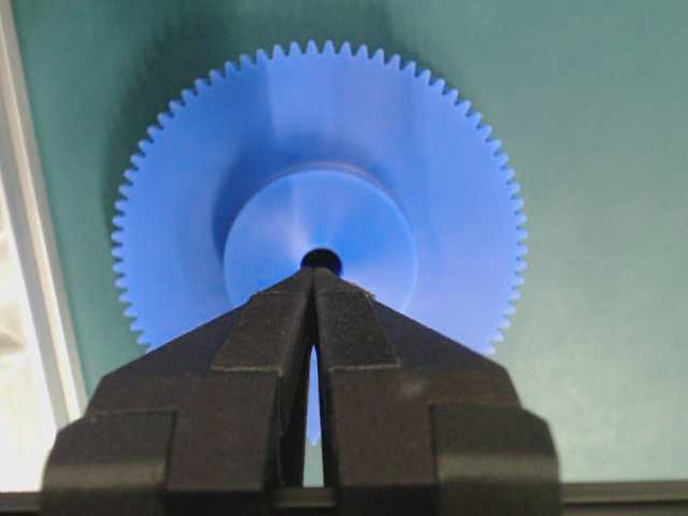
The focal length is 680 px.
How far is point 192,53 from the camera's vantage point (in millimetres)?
210

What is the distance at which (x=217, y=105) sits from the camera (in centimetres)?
20.4

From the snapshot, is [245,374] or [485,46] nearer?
[245,374]

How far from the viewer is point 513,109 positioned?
8.52 inches

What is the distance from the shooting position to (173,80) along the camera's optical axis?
212mm

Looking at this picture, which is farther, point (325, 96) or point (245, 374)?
point (325, 96)

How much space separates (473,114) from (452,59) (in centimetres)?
2.0

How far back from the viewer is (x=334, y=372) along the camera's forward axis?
4.04 inches

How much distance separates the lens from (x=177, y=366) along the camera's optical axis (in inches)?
3.93

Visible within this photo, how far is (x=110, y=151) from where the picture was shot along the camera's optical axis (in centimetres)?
21.8

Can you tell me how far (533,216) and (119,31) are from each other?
14.4 centimetres

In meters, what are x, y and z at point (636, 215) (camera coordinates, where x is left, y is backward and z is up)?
(-0.101, -0.226, 0.013)

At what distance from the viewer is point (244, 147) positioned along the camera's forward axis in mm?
206

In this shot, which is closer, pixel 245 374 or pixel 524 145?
pixel 245 374

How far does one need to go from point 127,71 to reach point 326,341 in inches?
5.26

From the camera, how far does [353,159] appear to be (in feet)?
0.682

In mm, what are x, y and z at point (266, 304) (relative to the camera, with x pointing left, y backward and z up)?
(13, -132, -10)

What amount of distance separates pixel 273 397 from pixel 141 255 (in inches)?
5.17

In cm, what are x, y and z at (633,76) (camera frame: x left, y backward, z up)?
(-9.5, -21.5, 5.6)

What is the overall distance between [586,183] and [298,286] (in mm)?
123

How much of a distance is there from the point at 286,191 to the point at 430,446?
12.4 cm

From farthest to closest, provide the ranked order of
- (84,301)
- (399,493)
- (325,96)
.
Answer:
(84,301) → (325,96) → (399,493)

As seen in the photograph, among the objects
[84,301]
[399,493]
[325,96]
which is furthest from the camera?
[84,301]
